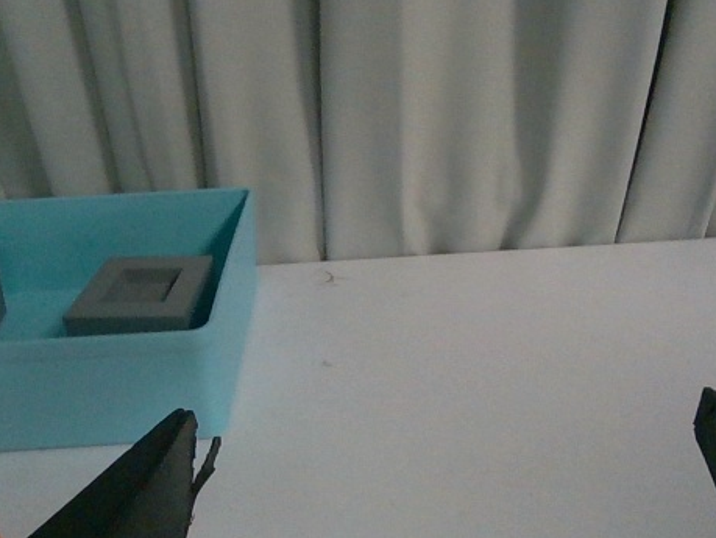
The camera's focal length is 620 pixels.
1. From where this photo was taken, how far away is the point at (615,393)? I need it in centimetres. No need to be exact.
approx. 48 cm
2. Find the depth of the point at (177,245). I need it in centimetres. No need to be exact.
approx. 62 cm
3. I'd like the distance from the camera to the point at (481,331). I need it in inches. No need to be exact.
approx. 22 in
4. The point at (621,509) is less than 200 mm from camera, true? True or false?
false
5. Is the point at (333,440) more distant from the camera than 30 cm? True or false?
true
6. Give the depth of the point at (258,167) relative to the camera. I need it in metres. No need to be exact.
approx. 0.61 m
